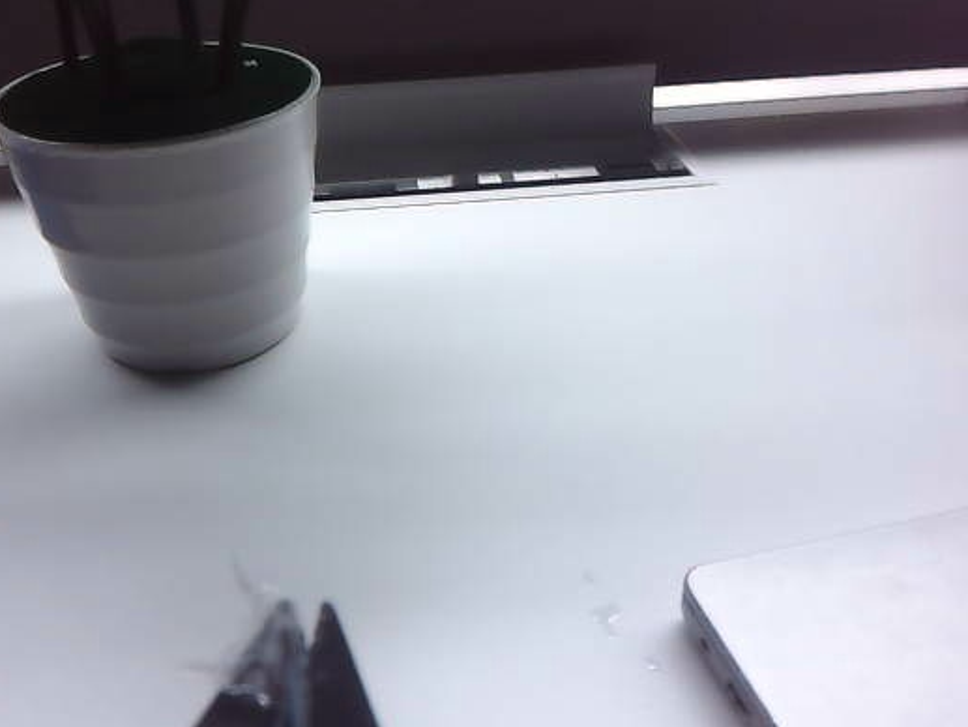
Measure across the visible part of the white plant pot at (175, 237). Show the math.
Physical size ≈ 12.9 cm
Edge pixels: (40, 229), (309, 207)
Size in pixels = √((309 - 40)² + (229 - 207)²) = 270 px
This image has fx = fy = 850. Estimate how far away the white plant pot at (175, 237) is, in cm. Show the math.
Depth = focal length · physical size / size in pixels = 850 · 12.9 / 270 = 40.6 cm
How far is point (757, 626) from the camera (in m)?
0.275
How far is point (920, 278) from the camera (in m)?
0.488
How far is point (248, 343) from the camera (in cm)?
44.8
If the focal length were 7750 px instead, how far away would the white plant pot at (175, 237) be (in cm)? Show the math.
Depth = focal length · physical size / size in pixels = 7750 · 12.9 / 270 = 370.3 cm
